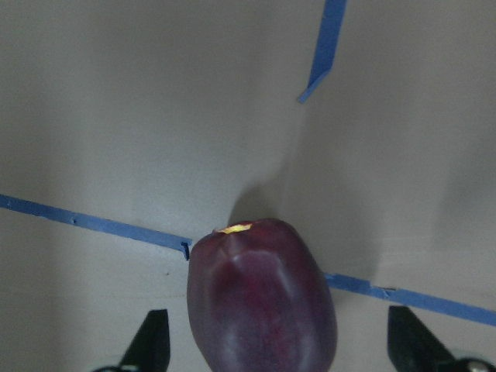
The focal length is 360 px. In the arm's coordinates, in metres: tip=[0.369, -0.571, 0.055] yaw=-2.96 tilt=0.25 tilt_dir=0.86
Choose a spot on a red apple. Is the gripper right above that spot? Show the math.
Red apple: at (260, 308)
Where the gripper would land: (276, 318)
Offset right in the picture ~ -0.007 m
Offset up in the picture ~ 0.005 m
Picture right, in the arm's axes = (cos(yaw), sin(yaw)) = (cos(-2.96), sin(-2.96)) = (-0.984, -0.181)
Picture up, in the arm's axes = (-sin(yaw), cos(yaw)) = (0.181, -0.984)
Move = offset right * picture right + offset up * picture up = -0.007 * (-0.984, -0.181) + 0.005 * (0.181, -0.984) = (0.008, -0.004) m
Target = tip + move = (0.369, -0.571) + (0.008, -0.004) = (0.377, -0.575) m
Distance to move = sqrt(0.008**2 + (-0.004)**2) = 0.009 m
Lined up (within 0.02 m)? 0.009 < 0.02, so yes
